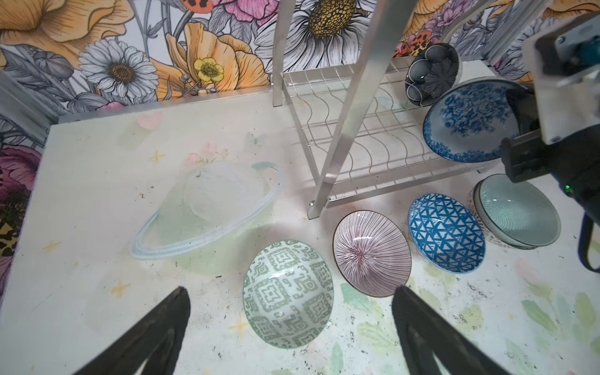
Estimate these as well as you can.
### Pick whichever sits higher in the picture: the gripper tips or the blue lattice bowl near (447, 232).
the blue lattice bowl near (447, 232)

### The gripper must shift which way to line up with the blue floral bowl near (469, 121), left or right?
right

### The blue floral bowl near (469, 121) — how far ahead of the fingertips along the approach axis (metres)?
around 0.248 metres

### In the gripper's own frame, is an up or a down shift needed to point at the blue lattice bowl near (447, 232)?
down

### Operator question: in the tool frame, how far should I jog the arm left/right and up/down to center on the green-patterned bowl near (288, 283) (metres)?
left: 0.003 metres; down: 0.187 metres

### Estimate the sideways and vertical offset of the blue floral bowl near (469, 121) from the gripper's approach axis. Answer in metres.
right: 0.265 metres; up: 0.022 metres

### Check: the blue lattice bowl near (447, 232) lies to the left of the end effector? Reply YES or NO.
NO

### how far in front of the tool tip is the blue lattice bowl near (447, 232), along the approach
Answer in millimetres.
around 220 millimetres

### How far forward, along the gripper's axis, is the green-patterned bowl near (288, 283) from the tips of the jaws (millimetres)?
around 161 millimetres

